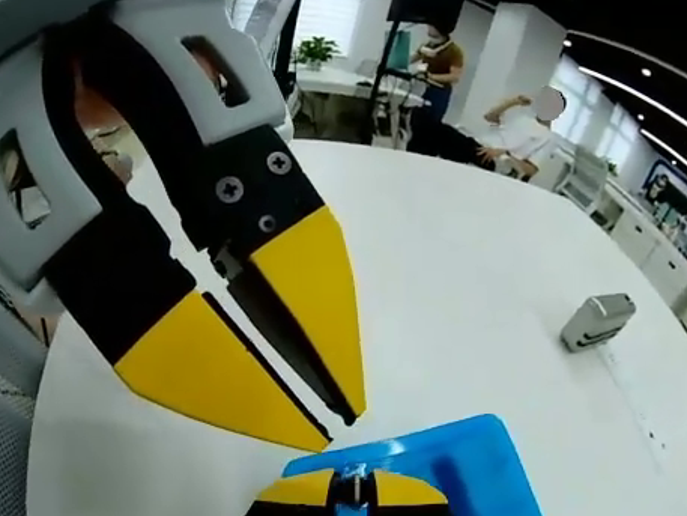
1. how far the point at (474, 112) from the point at (322, 83)
Use mm. Roughly is fine. Just the number.
2273
2. Please verify whether the lens is less than 1100 millimeters from the point at (322, 83). True or false?
false
3. Depth of the point at (349, 399) from the viewer? Use mm. Roughly is fine. Just the number.
65
4. Find the depth of the point at (441, 394). Use mm. Roughly is fine. Just the number.
213
5. delta depth the point at (387, 339) vs the point at (208, 477)? Use mm. Roughly is fine. Just the number.
110
